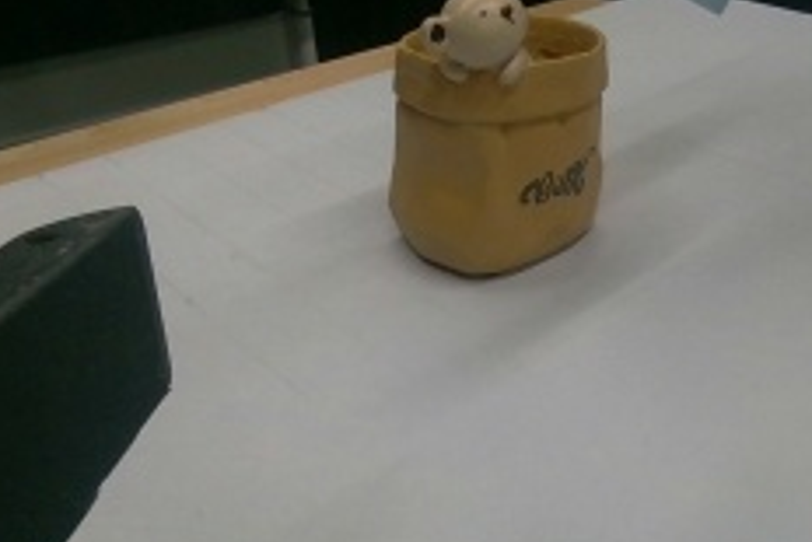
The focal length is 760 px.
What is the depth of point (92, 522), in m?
0.191
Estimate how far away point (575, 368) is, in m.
0.241
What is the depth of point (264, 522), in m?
0.191
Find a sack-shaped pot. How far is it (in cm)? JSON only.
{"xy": [498, 159], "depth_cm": 25.7}
